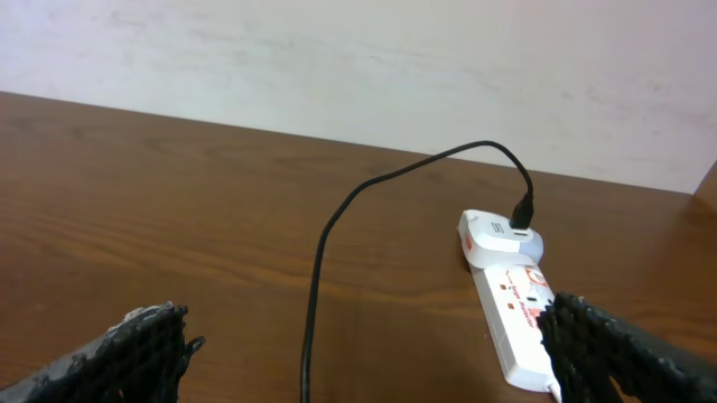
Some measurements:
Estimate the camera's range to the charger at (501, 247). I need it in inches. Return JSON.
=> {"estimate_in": 12.7}
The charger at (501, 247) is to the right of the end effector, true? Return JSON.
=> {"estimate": true}
